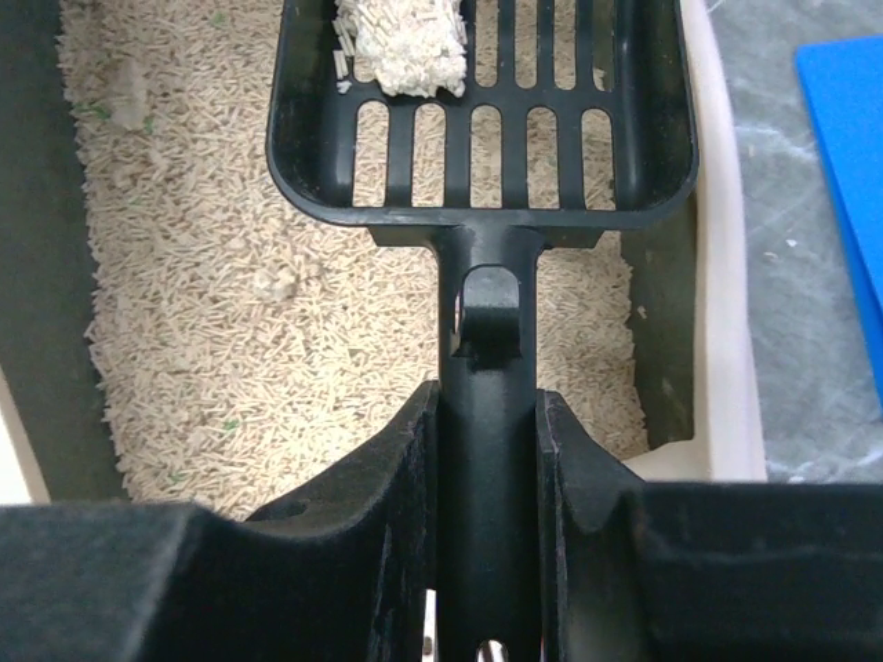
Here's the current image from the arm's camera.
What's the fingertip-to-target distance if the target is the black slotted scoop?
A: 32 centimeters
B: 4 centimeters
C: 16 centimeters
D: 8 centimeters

B: 4 centimeters

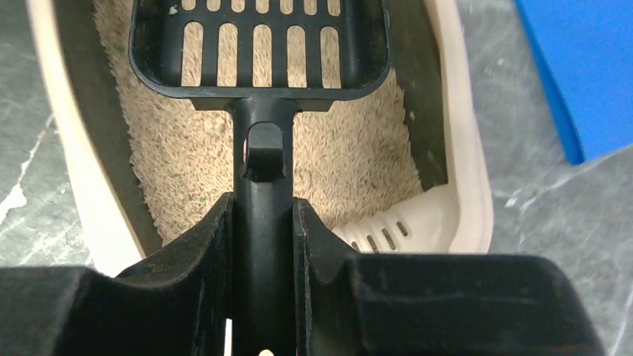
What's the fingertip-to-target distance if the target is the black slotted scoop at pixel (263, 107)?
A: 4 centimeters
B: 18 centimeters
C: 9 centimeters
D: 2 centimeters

A: 4 centimeters

